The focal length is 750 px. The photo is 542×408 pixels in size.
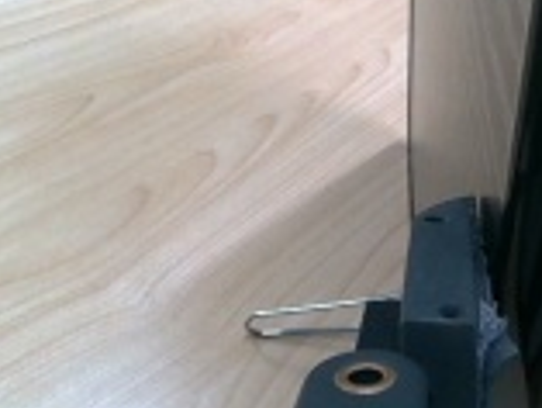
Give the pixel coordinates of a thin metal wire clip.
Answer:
(315, 312)

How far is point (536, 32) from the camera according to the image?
0.070m

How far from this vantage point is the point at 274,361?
1.038 feet

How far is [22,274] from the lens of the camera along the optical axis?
326 mm

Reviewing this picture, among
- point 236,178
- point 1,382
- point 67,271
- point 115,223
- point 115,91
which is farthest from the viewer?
point 115,91

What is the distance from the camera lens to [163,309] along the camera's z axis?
326 mm

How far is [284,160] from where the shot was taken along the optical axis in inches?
15.89

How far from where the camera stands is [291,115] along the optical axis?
43.3 cm

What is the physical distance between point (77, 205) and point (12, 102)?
72 millimetres

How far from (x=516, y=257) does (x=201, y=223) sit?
285mm

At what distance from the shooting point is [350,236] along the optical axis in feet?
1.231

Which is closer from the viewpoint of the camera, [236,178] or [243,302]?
[243,302]

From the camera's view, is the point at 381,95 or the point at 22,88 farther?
the point at 381,95

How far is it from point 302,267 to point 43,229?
0.109 metres

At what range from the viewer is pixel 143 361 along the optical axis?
0.307 metres

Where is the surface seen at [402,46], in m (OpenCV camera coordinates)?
(0.089, -0.106, 0.508)

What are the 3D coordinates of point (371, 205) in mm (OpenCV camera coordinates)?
(53, 1, 393)

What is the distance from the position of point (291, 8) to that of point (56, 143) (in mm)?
196
